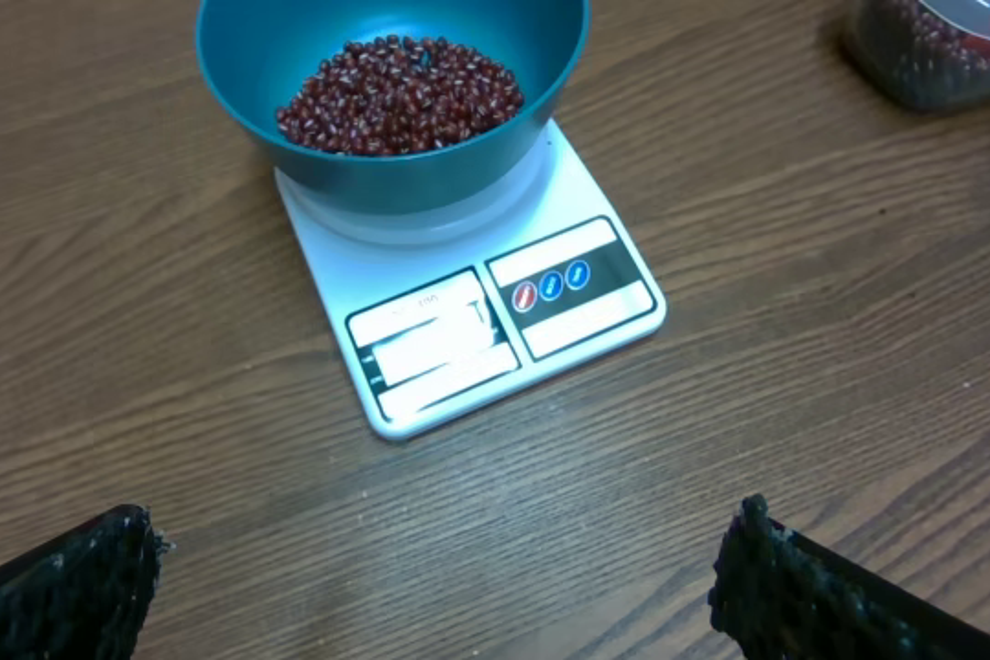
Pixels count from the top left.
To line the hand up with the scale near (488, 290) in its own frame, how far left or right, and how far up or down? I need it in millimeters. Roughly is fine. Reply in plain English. The sideways and vertical offset from the gripper's axis to the scale near (488, 290) is 19 mm right and 37 mm down.
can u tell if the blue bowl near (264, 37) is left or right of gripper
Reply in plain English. The blue bowl is positioned to the gripper's left.
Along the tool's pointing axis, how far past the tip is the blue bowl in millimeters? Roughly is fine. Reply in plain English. The forward distance from the fingertips along the gripper's pointing direction to the blue bowl is 251 mm.
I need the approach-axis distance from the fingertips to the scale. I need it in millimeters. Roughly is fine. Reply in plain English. The scale lies ahead of the gripper tips, along the gripper axis, by 196 mm.
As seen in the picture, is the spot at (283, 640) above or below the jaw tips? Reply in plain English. In the picture, the spot at (283, 640) is below the jaw tips.
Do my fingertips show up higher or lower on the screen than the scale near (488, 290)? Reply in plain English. In the camera image, the fingertips appear lower than the scale near (488, 290).
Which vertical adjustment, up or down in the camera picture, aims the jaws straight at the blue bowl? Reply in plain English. In the wrist camera image, pointing straight at the blue bowl requires the gripper to move up.
